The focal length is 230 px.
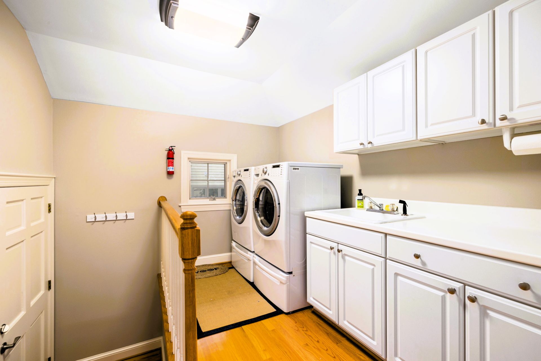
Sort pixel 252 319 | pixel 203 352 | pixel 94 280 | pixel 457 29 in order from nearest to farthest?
1. pixel 457 29
2. pixel 203 352
3. pixel 252 319
4. pixel 94 280

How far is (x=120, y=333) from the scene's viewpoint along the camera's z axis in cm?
271

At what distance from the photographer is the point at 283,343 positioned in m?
1.74

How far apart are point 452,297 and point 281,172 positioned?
1.43 m

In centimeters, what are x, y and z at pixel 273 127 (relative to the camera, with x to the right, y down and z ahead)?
(4, -88, 382)

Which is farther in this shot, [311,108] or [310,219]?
[311,108]

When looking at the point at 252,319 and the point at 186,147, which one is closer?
the point at 252,319

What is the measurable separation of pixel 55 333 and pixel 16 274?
119 cm

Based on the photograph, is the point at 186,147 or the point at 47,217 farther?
the point at 186,147

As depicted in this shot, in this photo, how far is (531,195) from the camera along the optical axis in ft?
4.32

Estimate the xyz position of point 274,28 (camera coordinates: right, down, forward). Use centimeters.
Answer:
(3, -130, 198)

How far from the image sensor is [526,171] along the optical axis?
1.33 meters

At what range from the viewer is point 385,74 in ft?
5.61

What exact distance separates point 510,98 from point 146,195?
329 cm

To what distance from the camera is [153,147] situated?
2941mm

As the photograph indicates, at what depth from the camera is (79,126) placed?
2.58 meters

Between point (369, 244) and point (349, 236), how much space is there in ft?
0.56

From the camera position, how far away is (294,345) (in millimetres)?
1727

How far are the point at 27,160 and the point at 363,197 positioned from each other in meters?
2.97

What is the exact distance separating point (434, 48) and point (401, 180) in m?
1.02

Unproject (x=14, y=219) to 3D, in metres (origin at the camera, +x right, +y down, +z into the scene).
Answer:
(-1.89, 0.29, 1.70)

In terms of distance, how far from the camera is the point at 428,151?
5.92 ft

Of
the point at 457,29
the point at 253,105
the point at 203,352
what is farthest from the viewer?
the point at 253,105
